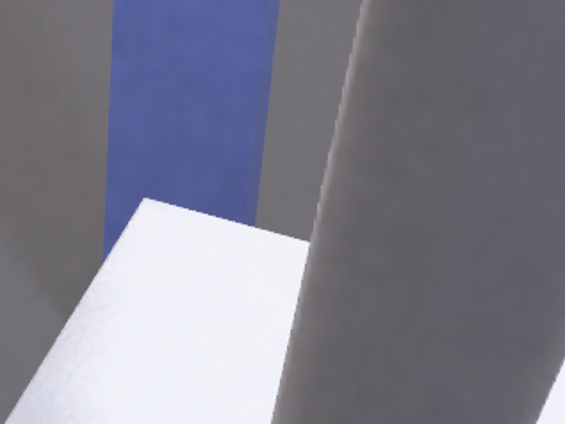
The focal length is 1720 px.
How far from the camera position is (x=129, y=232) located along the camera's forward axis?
3.020ft

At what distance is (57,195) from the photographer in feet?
7.316

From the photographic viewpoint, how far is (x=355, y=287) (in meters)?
0.433

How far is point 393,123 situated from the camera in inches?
15.08

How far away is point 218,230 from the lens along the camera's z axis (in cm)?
92.8
